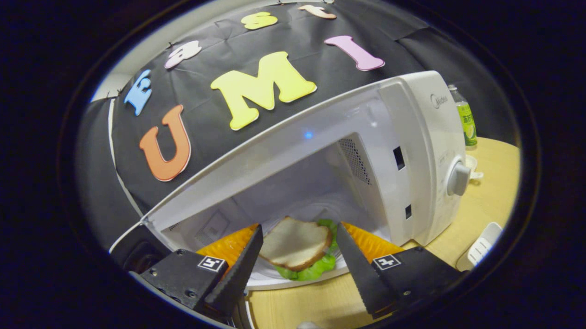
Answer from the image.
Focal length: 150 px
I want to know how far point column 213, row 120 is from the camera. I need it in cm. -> 47.6 cm
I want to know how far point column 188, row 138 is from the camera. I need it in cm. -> 47.1 cm
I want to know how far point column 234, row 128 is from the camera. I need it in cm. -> 48.8 cm
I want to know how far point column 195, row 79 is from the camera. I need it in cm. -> 43.6 cm
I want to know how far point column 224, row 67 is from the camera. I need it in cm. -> 45.4 cm
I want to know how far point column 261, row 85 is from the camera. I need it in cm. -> 48.5 cm
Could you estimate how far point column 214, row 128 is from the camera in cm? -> 48.0 cm
